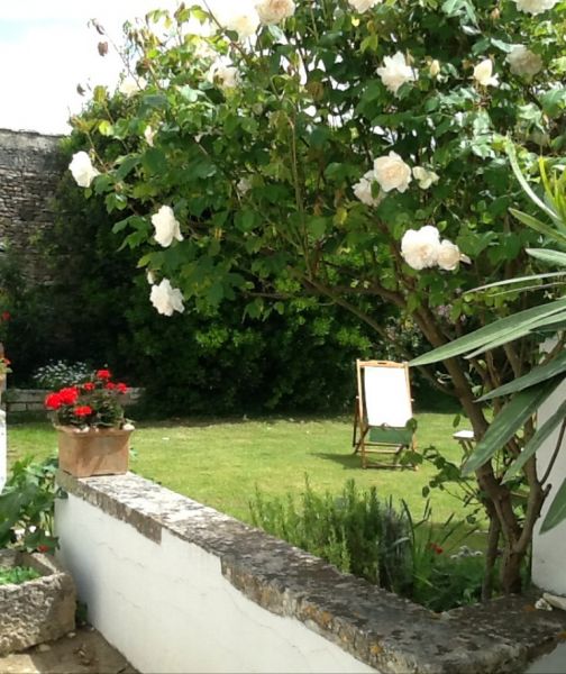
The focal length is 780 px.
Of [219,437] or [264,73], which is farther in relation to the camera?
[219,437]

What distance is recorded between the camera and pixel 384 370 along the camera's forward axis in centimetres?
823

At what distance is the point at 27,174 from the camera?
1153 centimetres

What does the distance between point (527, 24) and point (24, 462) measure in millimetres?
3103

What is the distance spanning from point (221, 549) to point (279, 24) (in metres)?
1.59

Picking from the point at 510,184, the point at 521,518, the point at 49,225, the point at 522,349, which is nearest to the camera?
the point at 510,184

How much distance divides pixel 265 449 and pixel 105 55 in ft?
19.1

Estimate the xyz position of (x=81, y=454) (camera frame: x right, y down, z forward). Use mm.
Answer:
(-896, 521, 3467)

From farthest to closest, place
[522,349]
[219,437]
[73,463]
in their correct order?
[219,437]
[73,463]
[522,349]

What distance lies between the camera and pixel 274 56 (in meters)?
2.12

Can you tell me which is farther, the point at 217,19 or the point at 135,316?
the point at 135,316

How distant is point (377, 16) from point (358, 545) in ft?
6.01

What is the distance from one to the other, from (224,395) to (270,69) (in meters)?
8.22

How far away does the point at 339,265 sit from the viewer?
8.89 ft

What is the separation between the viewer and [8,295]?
10.7 meters

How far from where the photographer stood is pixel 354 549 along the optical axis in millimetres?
2900

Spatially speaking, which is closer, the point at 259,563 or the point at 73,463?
the point at 259,563

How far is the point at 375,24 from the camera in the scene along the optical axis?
6.66 ft

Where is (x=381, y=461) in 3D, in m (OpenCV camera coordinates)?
(0.94, 1.19, 7.46)

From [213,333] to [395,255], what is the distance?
749 cm

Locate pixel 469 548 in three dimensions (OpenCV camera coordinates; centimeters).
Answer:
(95, 108, 398)

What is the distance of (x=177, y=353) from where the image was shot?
9836 millimetres

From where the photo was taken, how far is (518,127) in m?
2.07
